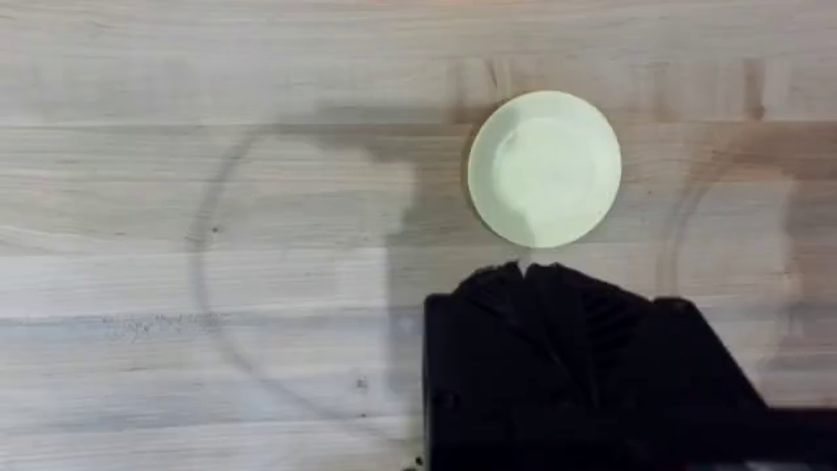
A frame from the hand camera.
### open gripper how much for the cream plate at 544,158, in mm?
Roughly 114 millimeters.

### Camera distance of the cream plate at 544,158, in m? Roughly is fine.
About 0.35 meters.

